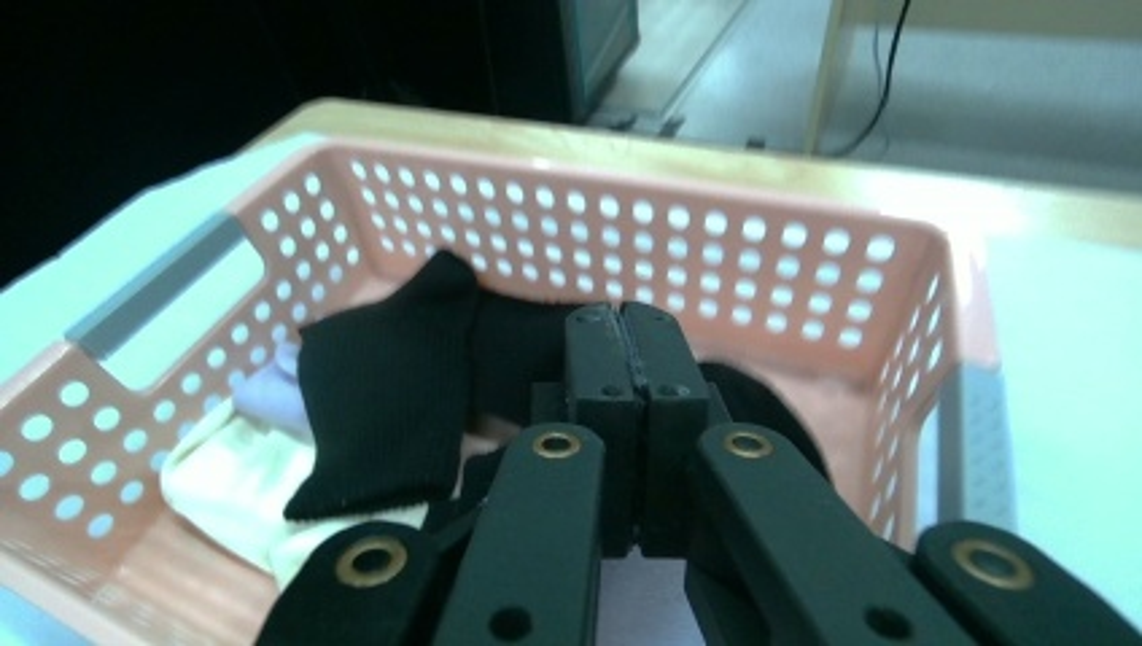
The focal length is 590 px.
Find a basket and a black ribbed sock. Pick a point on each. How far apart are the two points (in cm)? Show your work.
Basket: pixel (825, 294), depth ≈ 23.0 cm
Black ribbed sock: pixel (383, 359), depth ≈ 24.9 cm
Offset in the image plane ≈ 18.2 cm
Depth offset = 24.9 - 23.0 = 1.9 cm
Distance = √(offset in the image plane² + depth offset²) = √(18.2² + 1.9²) = 18.3 cm
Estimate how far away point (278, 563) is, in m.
0.205
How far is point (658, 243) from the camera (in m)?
0.246
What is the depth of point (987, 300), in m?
0.171
